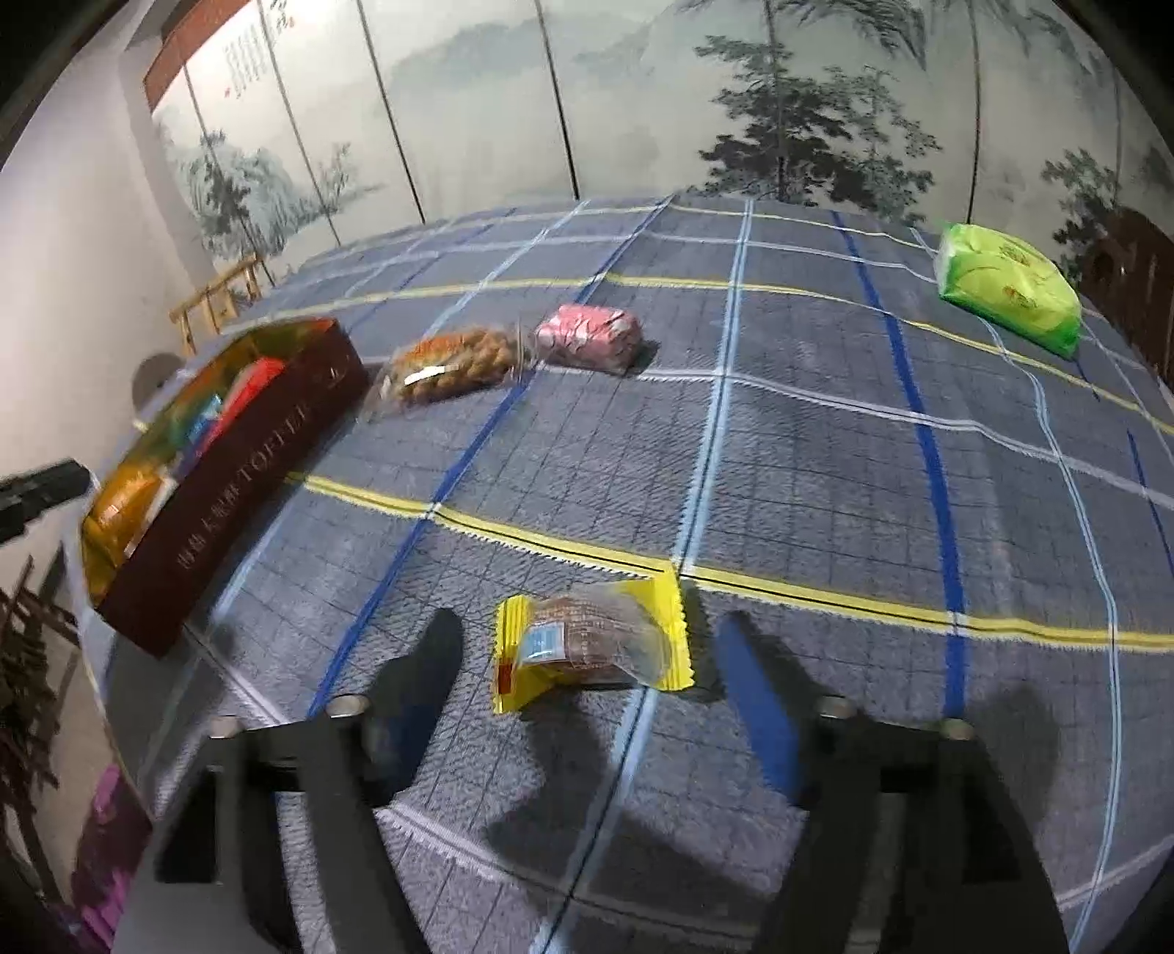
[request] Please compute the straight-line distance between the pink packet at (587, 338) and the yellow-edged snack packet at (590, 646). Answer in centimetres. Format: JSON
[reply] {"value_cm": 15.3}
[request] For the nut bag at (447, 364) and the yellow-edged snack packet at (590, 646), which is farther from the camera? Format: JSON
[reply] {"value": "nut bag"}
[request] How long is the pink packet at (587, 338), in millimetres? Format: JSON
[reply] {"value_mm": 57}
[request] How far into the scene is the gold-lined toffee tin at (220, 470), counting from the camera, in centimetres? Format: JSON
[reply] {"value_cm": 18.2}
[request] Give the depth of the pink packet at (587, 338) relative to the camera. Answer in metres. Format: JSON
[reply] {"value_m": 0.215}
